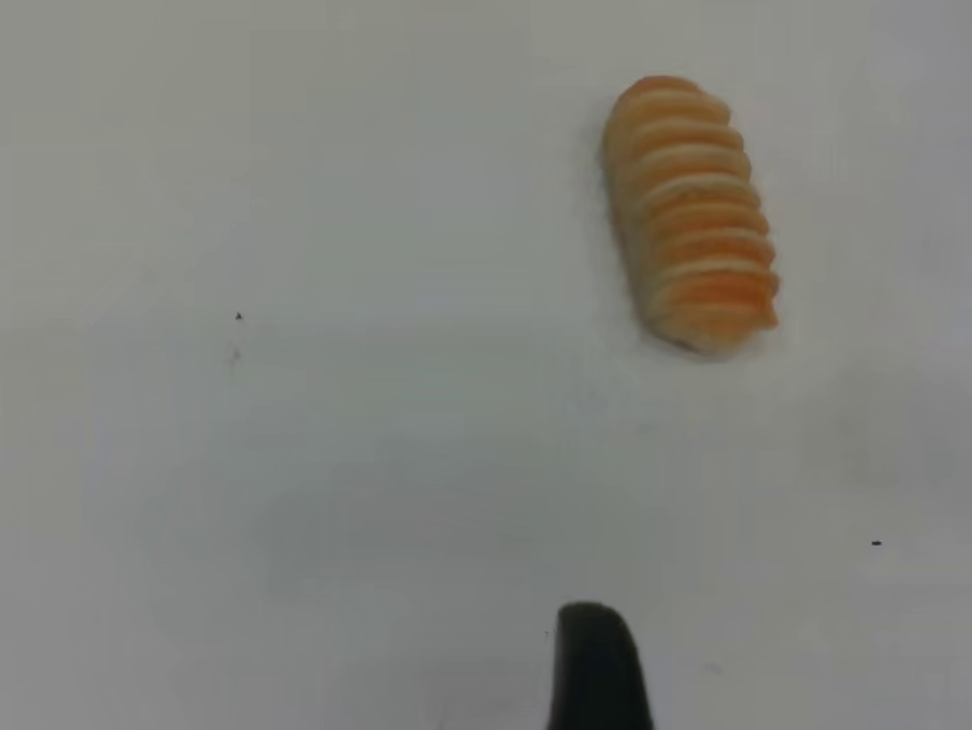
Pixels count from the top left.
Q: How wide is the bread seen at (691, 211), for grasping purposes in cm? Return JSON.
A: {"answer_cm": 6.6}
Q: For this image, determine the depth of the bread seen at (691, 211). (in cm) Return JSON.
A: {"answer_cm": 48.1}
